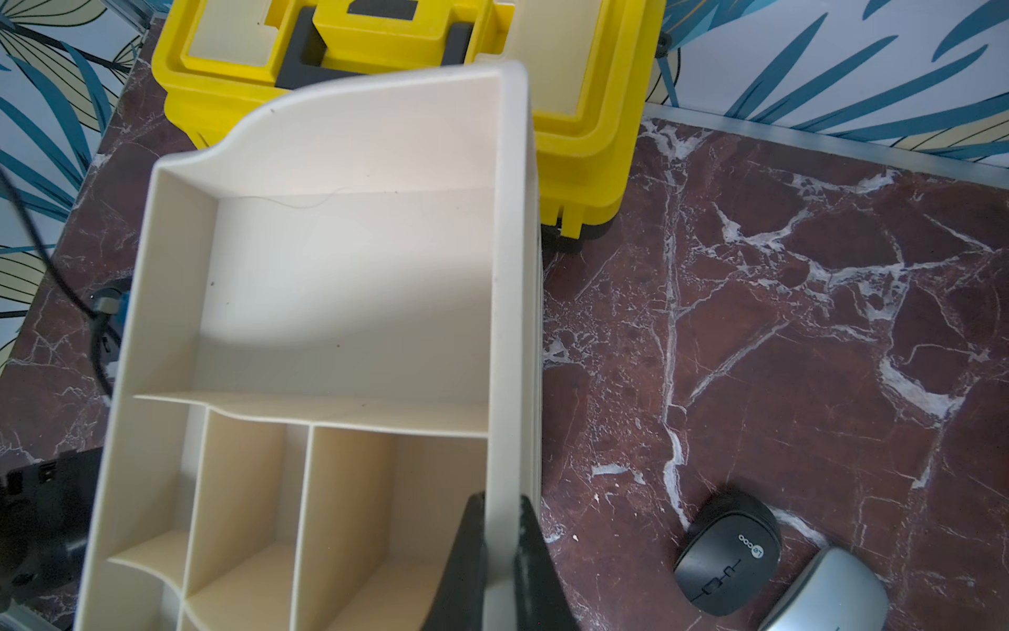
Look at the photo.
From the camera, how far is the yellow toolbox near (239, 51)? Close to 25.1 cm.
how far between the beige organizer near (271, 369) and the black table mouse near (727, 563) Around 36.7 cm, point to point.
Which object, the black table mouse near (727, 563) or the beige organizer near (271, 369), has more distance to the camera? The farther one is the black table mouse.
